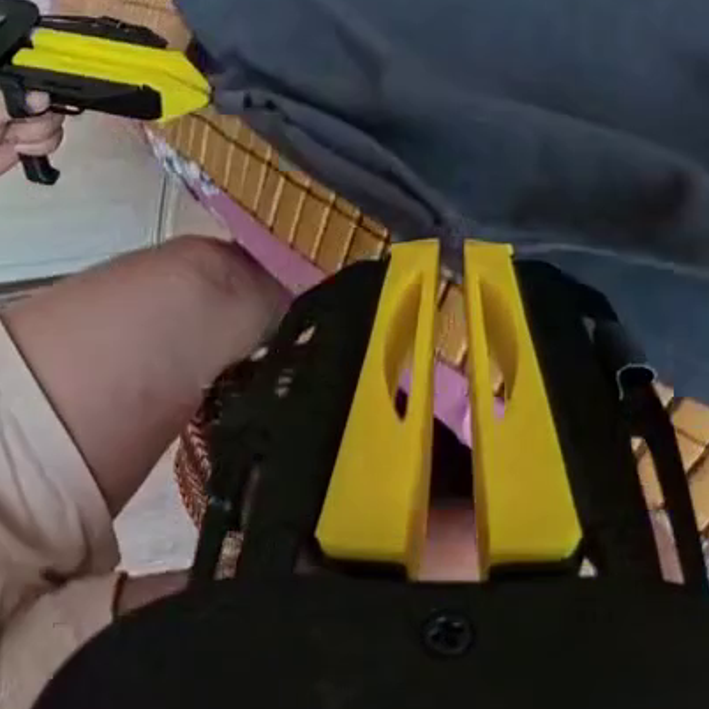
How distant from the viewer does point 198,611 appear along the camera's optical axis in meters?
0.056

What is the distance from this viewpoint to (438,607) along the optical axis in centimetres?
5.3

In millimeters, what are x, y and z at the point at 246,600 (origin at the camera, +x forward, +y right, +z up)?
(57, -14, -29)

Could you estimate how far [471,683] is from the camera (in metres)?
0.046

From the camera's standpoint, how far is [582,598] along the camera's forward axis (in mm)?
50

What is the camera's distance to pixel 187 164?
0.385 m

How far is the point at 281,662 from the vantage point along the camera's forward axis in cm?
5.1

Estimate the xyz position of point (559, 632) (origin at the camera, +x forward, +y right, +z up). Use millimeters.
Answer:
(48, 21, -32)

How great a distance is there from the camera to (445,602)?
0.053 m

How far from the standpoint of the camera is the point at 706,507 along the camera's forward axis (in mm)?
164

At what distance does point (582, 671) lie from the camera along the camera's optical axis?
0.044 metres

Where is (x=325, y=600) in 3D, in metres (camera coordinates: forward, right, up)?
(0.056, -0.004, -0.029)
